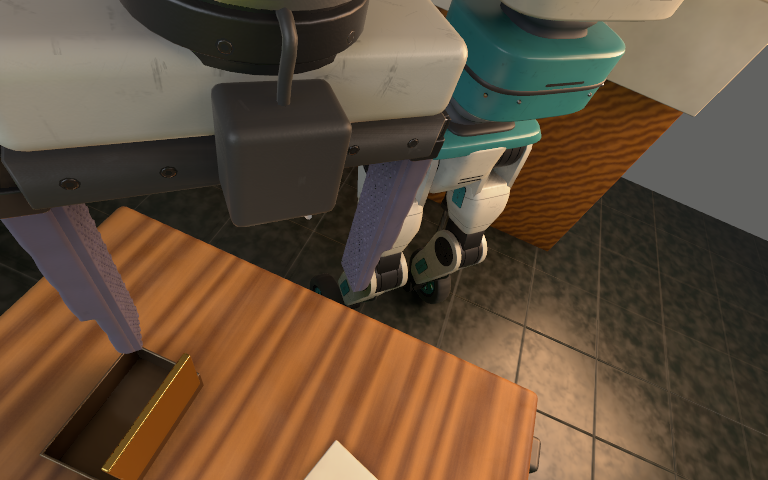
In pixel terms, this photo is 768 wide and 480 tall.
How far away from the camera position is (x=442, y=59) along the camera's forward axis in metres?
0.130

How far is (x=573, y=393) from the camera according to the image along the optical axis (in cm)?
152.1

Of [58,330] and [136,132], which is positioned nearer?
[136,132]

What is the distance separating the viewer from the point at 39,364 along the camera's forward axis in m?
0.500

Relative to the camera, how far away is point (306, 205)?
126 millimetres

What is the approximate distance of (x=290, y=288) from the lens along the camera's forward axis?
0.634 metres

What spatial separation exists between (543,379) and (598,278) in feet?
2.010

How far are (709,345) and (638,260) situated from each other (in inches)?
17.50

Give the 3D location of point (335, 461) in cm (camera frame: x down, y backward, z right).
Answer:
(26.7, -51.0, -5.8)

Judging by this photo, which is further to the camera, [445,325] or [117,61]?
[445,325]

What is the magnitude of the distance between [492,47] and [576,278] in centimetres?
150.5

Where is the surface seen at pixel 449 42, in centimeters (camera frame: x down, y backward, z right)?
(-6.1, -13.0, 2.0)

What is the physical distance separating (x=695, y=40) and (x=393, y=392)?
1.184 m

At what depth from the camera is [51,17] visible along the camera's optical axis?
92mm

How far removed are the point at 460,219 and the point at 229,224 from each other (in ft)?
3.025

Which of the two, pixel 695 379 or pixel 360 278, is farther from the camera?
pixel 695 379

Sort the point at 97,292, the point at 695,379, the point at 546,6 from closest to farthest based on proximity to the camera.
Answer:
the point at 97,292, the point at 546,6, the point at 695,379

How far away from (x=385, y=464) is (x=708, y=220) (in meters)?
2.558

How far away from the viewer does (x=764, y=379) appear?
1.767m

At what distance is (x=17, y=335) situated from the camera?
512mm

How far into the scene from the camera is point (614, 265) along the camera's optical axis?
6.390 ft

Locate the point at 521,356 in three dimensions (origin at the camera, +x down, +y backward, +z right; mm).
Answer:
(428, -1558, 506)

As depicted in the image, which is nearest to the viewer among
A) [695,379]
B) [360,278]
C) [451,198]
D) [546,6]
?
[360,278]
